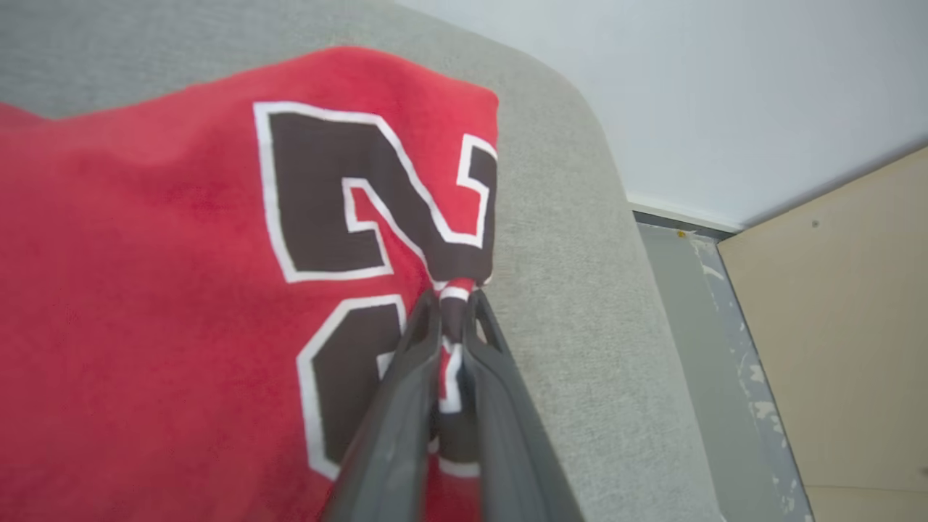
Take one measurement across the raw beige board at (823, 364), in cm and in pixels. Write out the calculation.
Actual size ~ 61.9 cm
Edge pixels: (823, 196), (823, 485)
Apparent size = 485 - 196 = 289 px
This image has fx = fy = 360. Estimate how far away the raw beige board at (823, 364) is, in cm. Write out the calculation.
Depth = focal length * actual size / apparent size = 360 * 61.9 / 289 = 77.1 cm
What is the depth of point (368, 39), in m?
0.209
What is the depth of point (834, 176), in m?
0.713
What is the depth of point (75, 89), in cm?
12.0
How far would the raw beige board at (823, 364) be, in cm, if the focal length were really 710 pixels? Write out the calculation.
Depth = focal length * actual size / apparent size = 710 * 61.9 / 289 = 152.1 cm
